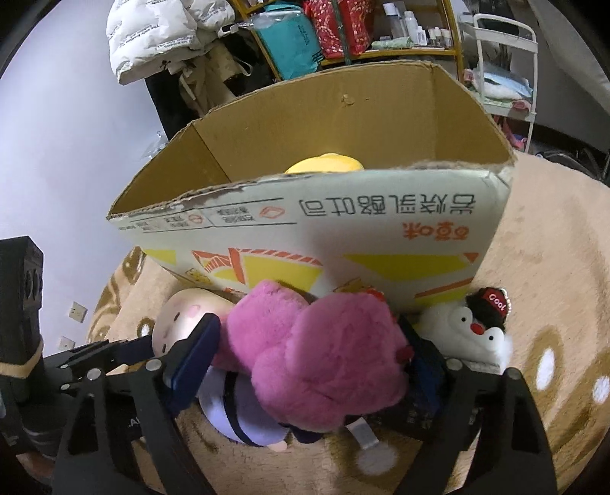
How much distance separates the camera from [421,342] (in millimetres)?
80

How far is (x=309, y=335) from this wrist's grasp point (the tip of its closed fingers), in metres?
0.05

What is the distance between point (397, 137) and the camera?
0.17 metres

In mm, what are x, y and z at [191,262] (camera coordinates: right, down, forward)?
(-80, 7, 154)

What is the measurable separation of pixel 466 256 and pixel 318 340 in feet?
0.21

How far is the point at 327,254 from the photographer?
9.8 centimetres

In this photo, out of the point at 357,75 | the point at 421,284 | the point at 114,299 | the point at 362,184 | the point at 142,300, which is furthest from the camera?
the point at 114,299

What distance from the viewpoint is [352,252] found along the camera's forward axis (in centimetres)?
9.2

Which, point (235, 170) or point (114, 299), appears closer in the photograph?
point (235, 170)

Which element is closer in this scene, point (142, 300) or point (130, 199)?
point (130, 199)

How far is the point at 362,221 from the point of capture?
0.07 metres

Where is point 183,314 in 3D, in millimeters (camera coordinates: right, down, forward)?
(-82, 42, 141)

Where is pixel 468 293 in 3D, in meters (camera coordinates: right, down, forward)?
(0.111, 0.027, 0.129)

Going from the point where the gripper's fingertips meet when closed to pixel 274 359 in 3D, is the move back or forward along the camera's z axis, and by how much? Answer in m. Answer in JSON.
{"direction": "back", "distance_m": 0.045}

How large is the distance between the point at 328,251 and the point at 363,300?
0.083 ft

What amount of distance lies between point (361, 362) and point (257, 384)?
4.2 centimetres

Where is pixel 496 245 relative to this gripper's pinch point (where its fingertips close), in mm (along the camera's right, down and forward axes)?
(146, -42, 7)

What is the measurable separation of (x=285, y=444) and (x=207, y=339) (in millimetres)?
94

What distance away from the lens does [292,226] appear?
87 mm

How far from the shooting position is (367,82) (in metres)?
0.14

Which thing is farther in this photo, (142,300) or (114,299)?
(114,299)

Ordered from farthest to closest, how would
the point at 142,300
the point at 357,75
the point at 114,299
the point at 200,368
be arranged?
the point at 114,299, the point at 142,300, the point at 357,75, the point at 200,368

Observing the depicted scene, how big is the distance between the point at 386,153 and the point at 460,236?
152 mm

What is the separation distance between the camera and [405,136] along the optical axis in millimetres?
170

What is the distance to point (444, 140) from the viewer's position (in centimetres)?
13.9

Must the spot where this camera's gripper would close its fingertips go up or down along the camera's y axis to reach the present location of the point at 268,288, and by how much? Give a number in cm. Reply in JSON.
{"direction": "up", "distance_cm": 1.9}

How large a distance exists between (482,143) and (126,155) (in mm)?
1221
